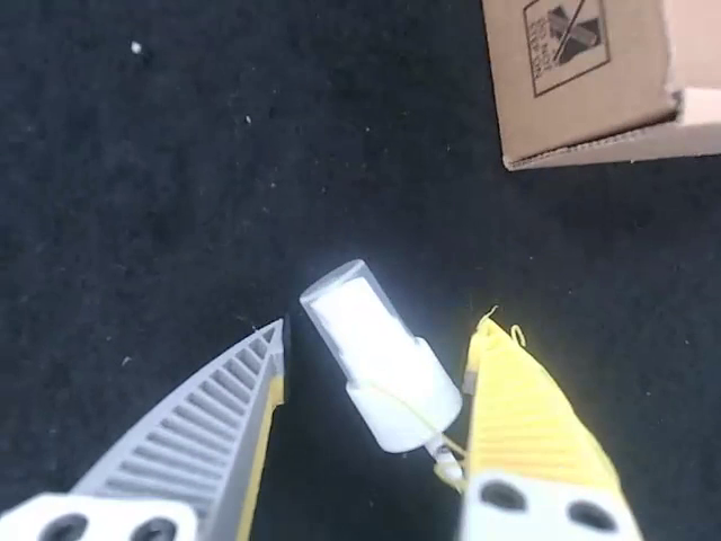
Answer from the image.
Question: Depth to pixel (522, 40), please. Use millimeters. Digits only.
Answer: 126

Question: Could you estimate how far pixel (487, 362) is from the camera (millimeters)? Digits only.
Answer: 111

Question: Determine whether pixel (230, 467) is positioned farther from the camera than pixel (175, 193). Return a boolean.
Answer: false

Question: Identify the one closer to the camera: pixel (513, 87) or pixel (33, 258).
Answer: pixel (33, 258)

